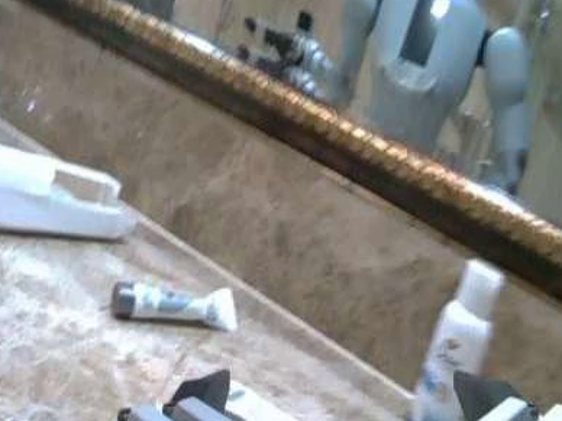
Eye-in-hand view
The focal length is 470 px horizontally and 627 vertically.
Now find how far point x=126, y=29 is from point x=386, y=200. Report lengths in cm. 35.0
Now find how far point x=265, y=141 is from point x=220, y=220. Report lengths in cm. 8.6
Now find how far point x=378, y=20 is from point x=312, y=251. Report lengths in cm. 83.1
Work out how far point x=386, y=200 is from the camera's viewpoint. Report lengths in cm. 47.7
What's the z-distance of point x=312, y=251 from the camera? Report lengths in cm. 50.5
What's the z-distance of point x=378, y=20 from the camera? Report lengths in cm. 120.3
